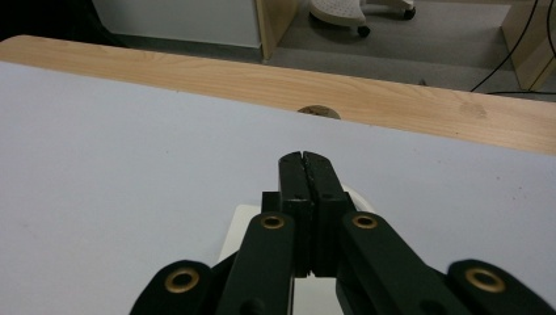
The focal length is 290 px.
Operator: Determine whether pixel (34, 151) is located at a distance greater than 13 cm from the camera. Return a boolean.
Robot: True
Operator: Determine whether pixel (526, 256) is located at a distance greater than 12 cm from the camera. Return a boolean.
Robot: True
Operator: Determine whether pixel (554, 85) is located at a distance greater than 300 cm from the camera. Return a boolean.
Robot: False
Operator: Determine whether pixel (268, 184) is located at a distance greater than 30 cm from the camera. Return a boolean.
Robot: False
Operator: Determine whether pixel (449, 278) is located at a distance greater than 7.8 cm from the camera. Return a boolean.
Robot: False
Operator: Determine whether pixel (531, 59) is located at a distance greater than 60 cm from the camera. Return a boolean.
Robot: True
